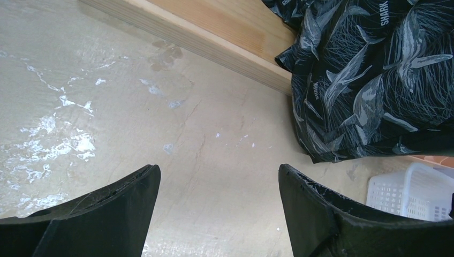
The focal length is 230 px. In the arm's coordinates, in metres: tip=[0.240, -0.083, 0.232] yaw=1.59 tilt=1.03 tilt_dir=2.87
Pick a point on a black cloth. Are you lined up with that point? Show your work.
Black cloth: pixel (368, 59)
Spot straight below the gripper: (158, 164)
Gap right in the picture ≈ 0.200 m
Gap up in the picture ≈ 0.127 m
Picture right, in the arm's axes = (cos(yaw), sin(yaw)) = (cos(1.59), sin(1.59)) = (-0.019, 1.000)
Picture up, in the arm's axes = (-sin(yaw), cos(yaw)) = (-1.000, -0.019)
Move = gap right × picture right + gap up × picture up = 0.200 × (-0.019, 1.000) + 0.127 × (-1.000, -0.019) = (-0.131, 0.198) m
New position = tip + move = (0.240, -0.083) + (-0.131, 0.198) = (0.109, 0.115) m
Length of the move = √((-0.131)² + 0.198²) = 0.237 m
Lined up (within 0.02 m)? 0.237 ≥ 0.02, so no
